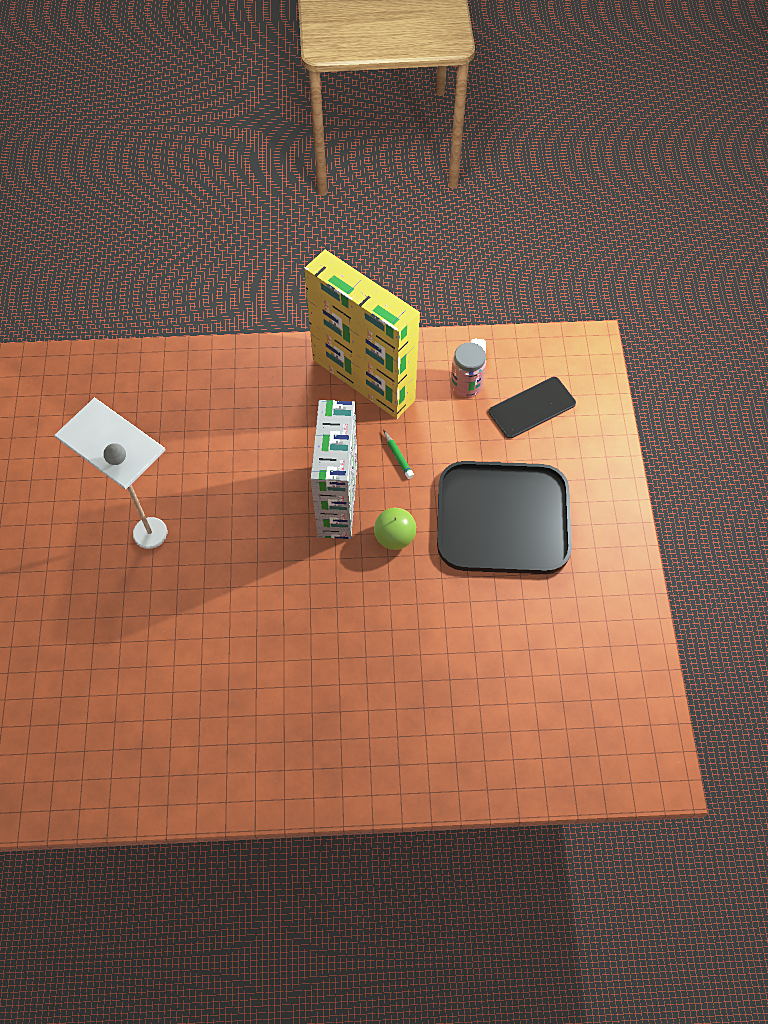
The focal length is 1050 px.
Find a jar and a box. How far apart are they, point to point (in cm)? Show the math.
Jar: pixel (468, 369), depth ≈ 190.2 cm
Box: pixel (362, 333), depth ≈ 181.2 cm
Difference in the image plane ≈ 19.6 cm
Depth difference = 190.2 − 181.2 = 9.0 cm
Total distance = √(difference in the image plane² + depth difference²) = √(19.6² + 9.0²) = 21.6 cm
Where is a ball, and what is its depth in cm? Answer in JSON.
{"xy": [114, 454], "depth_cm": 152.7}
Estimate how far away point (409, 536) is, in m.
1.799
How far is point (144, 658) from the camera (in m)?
1.750
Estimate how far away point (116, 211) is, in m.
3.008
